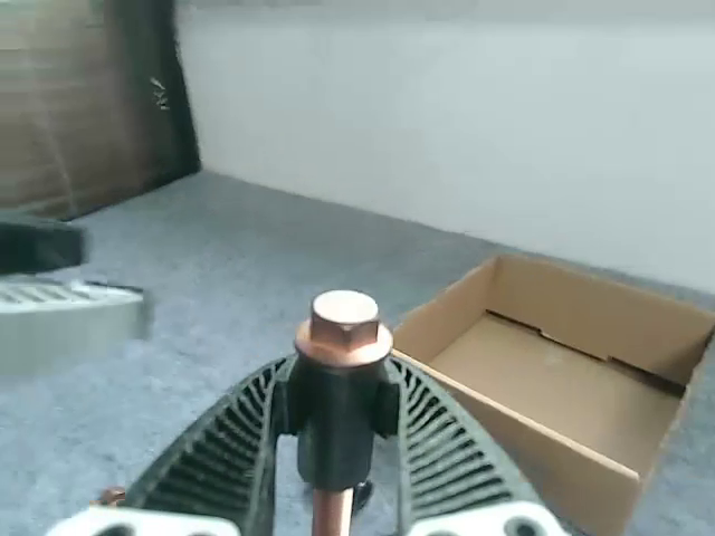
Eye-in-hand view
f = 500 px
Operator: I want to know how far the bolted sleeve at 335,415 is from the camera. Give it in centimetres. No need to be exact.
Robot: 11 cm
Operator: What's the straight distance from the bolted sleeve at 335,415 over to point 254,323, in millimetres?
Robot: 329 mm
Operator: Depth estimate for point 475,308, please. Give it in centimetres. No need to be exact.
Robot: 39 cm
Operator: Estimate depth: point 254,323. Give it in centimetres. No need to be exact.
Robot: 42 cm
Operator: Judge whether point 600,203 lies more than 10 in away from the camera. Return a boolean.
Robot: True
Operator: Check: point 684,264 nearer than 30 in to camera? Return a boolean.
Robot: True
